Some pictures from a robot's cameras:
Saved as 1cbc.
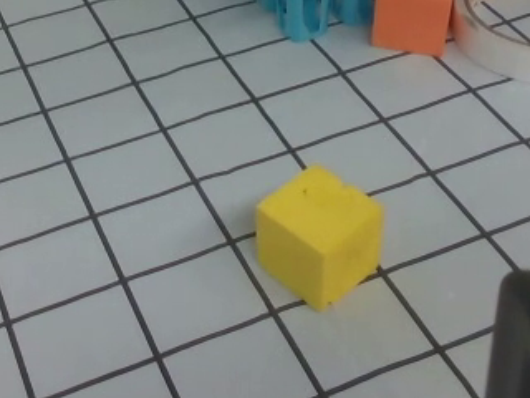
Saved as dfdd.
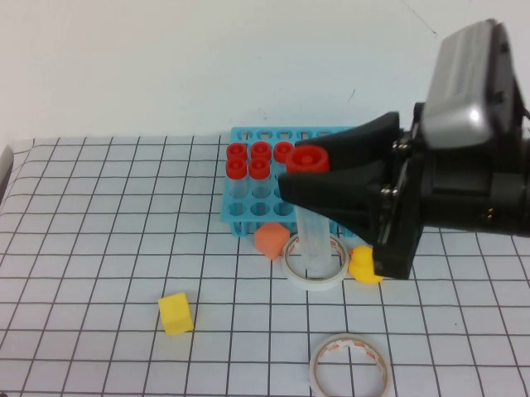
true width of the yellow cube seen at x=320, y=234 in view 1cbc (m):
0.051
